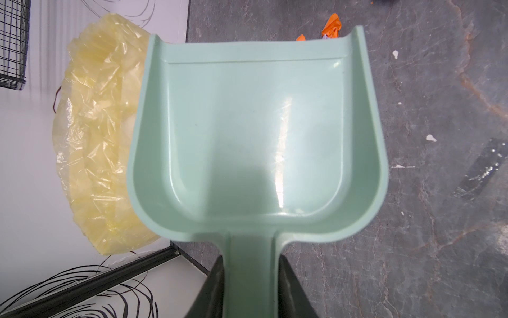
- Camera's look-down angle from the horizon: 54°
